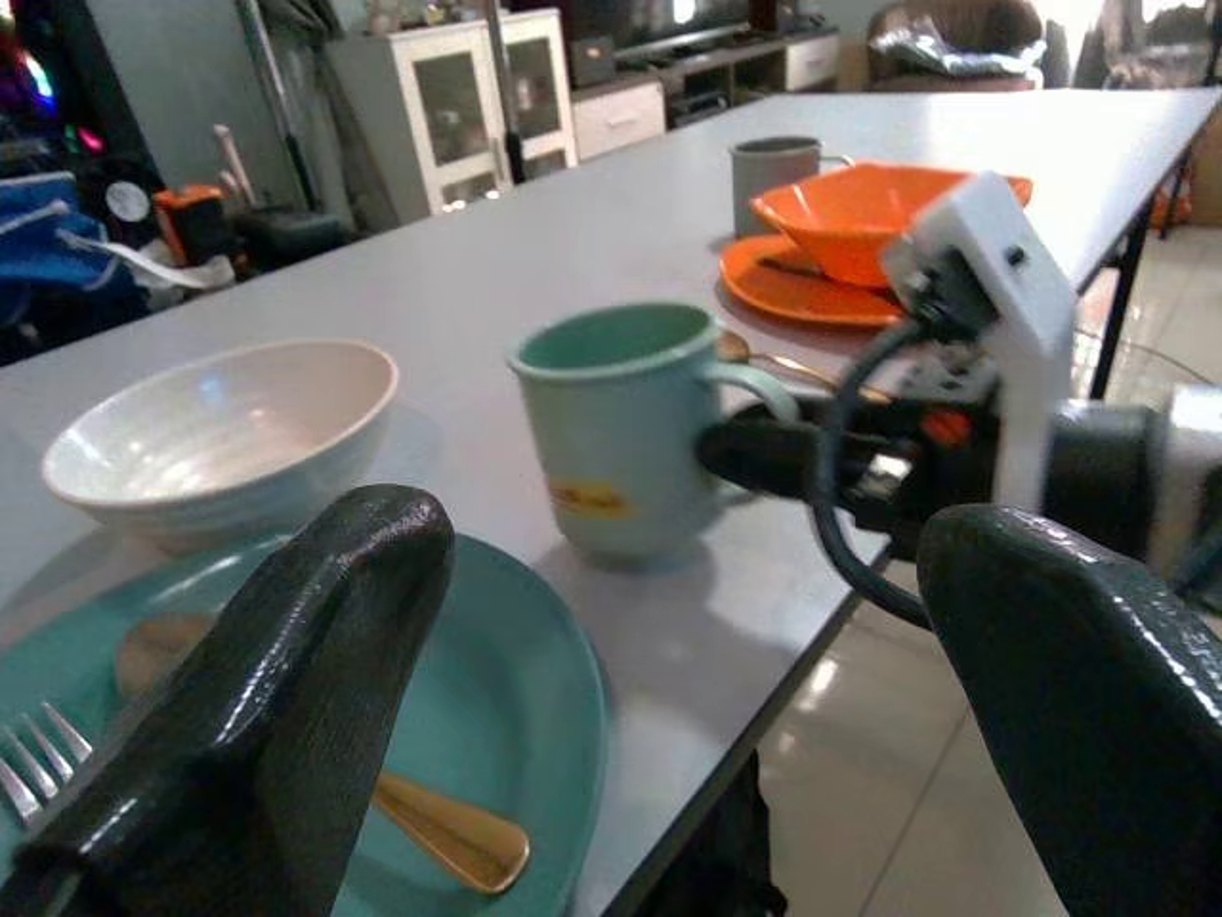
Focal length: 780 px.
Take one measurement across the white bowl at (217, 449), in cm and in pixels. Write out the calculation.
True size ≈ 13.0 cm
Opposite edges: (50, 488), (384, 411)
Size in the image = √((384 − 50)² + (488 − 411)²) = 343 px
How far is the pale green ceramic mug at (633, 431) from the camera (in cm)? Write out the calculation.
True size ≈ 9.3 cm
Opposite edges: (540, 459), (784, 388)
Size in the image = √((784 − 540)² + (459 − 388)²) = 254 px
Depth = focal length × true size / size in the image = 780 × 9.3 / 254 = 28.6 cm
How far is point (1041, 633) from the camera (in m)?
0.076
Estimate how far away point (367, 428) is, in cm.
32.5
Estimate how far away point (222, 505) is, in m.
0.294
